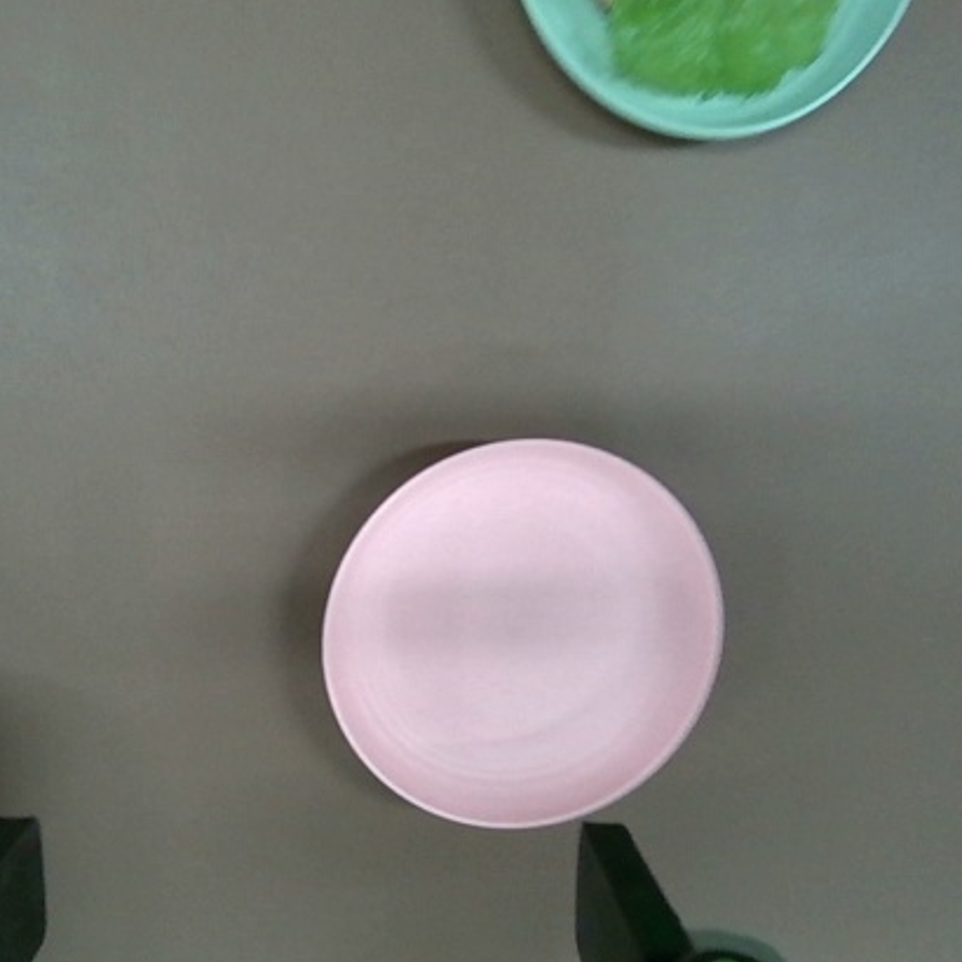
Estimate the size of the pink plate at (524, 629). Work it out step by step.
True size ≈ 19.6 cm
Opposite edges: (324, 634), (721, 634)
Size in the image = 721 − 324 = 397 px
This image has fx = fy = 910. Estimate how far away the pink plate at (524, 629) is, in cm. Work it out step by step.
Depth = focal length × true size ÷ size in the image = 910 × 19.6 ÷ 397 = 44.9 cm
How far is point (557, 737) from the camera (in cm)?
47.6
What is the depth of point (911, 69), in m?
0.43
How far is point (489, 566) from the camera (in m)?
0.45
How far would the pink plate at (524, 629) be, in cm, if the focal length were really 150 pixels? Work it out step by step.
Depth = focal length × true size ÷ size in the image = 150 × 19.6 ÷ 397 = 7.4 cm
